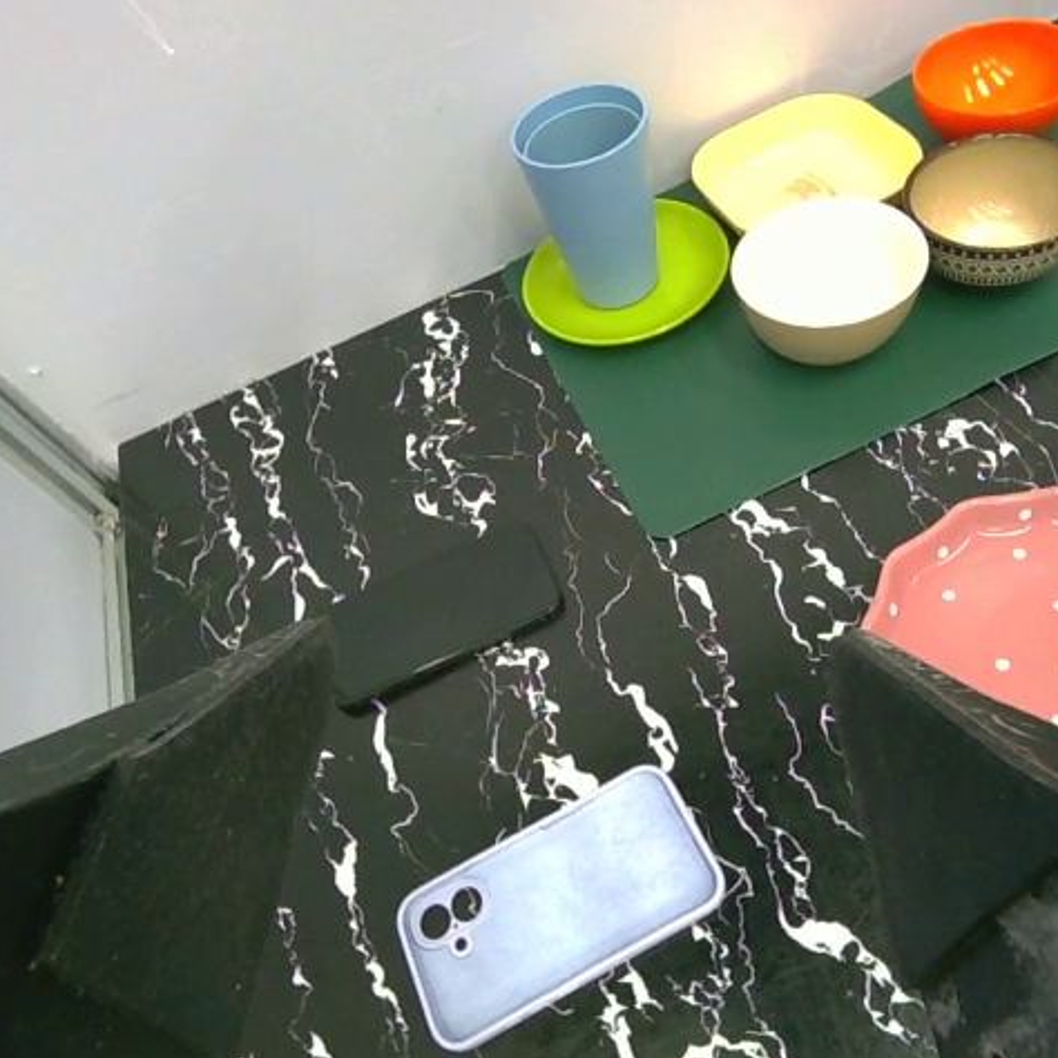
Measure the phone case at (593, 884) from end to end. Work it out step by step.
Physical size ~ 15.2 cm
Edge pixels: (415, 985), (695, 827)
Size in the image = sqrt((695 - 415)**2 + (985 - 827)**2) = 322 px
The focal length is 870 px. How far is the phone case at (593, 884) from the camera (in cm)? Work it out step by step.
Distance = focal length * physical size / size in the image = 870 * 15.2 / 322 = 41.1 cm
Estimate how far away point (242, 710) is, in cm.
11.1
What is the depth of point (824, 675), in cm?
45.0
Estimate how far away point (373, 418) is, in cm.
63.1
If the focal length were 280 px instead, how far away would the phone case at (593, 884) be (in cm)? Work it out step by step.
Distance = focal length * physical size / size in the image = 280 * 15.2 / 322 = 13.2 cm
